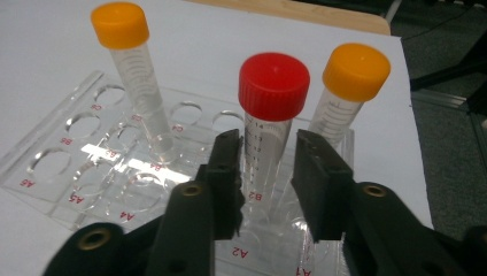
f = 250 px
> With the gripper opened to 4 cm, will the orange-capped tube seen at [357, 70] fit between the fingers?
yes
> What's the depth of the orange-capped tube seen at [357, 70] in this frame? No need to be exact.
8 cm
